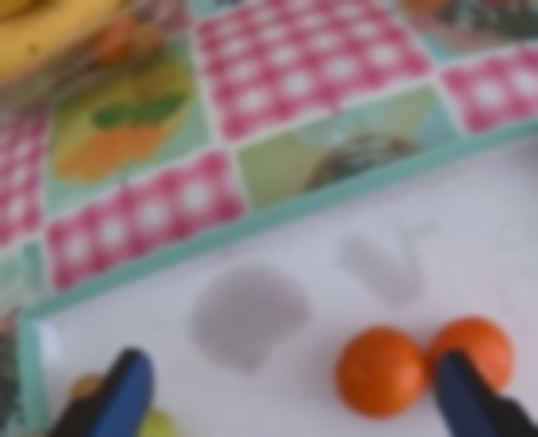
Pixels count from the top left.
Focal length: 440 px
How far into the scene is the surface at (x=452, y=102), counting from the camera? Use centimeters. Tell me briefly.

Depth: 20.9 cm.

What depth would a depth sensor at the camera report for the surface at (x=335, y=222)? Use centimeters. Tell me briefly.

19.9 cm.

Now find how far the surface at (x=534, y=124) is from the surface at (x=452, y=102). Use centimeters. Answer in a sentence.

My estimate is 4.9 cm.

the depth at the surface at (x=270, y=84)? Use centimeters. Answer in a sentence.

The depth is 23.7 cm.

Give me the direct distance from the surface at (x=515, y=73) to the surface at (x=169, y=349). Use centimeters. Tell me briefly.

23.3 cm or so.

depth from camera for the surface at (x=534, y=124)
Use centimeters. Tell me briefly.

Roughly 17.2 cm from the viewpoint.

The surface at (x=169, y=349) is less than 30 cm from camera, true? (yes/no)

Yes.

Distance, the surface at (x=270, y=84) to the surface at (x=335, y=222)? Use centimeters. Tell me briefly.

Estimated: 9.1 cm.

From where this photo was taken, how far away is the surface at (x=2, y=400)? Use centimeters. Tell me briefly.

Estimated at 20.9 cm.

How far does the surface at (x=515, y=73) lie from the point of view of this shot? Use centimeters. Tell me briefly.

Close to 20.5 cm.

